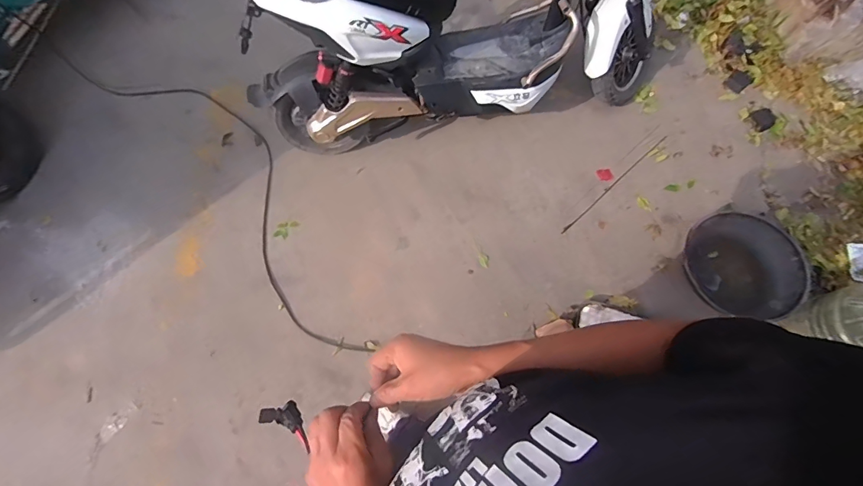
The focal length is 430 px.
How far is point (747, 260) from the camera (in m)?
1.378
